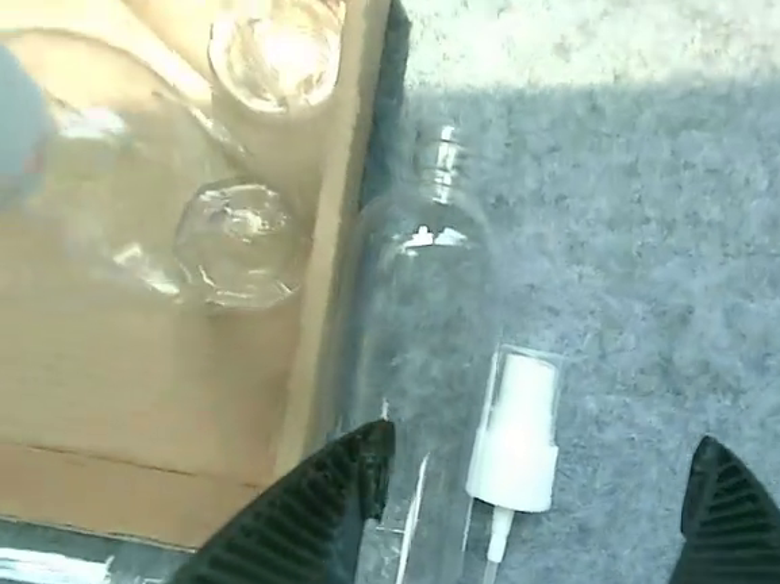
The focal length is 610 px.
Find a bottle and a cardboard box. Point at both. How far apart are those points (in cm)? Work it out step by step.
Bottle: at (422, 334), depth ≈ 17.3 cm
Cardboard box: at (152, 415), depth ≈ 17.2 cm
Offset in the image plane ≈ 7.9 cm
Depth offset = 17.3 - 17.2 = 0.1 cm
Straight-line distance = √(offset in the image plane² + depth offset²) = √(7.9² + 0.1²) = 7.9 cm
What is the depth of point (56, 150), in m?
0.17
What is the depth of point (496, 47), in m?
0.17
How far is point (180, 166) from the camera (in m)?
0.17
